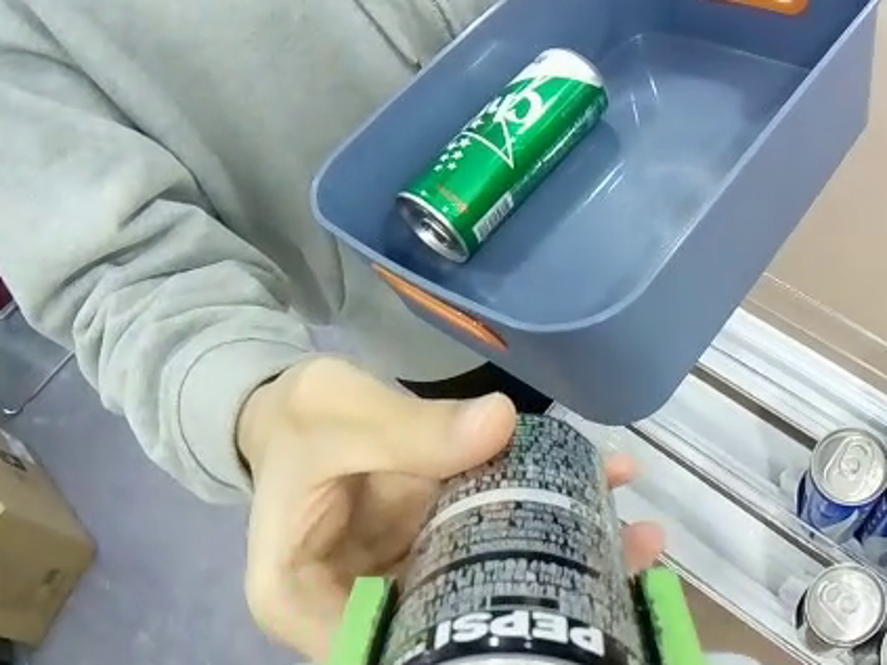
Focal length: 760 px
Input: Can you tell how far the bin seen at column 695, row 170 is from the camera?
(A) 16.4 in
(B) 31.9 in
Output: (A)
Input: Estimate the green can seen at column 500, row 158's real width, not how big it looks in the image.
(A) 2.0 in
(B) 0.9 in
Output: (A)
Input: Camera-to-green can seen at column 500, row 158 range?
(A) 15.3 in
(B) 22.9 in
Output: (A)
